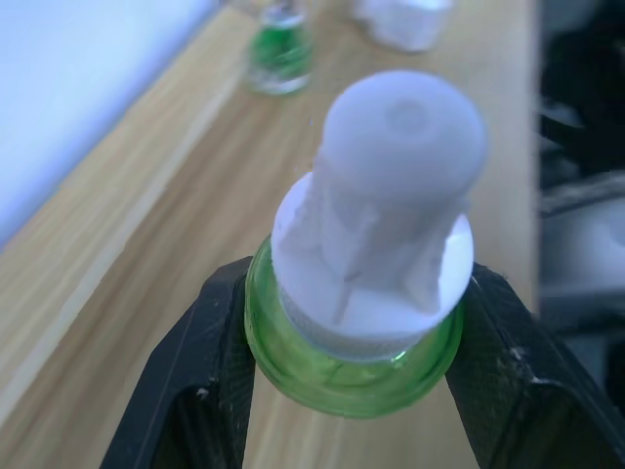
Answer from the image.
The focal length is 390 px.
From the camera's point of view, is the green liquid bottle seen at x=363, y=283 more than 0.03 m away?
yes
